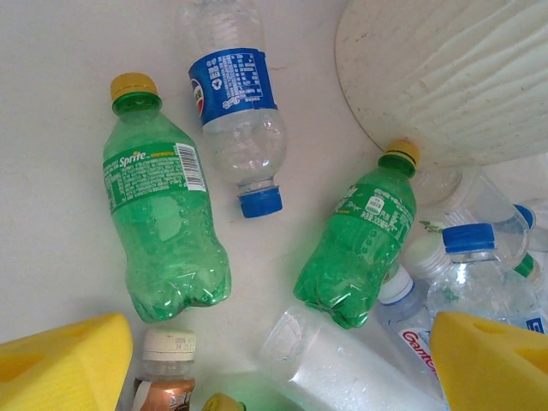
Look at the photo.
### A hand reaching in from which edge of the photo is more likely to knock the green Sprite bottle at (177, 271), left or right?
left

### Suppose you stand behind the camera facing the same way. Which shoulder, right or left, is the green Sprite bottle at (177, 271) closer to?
left

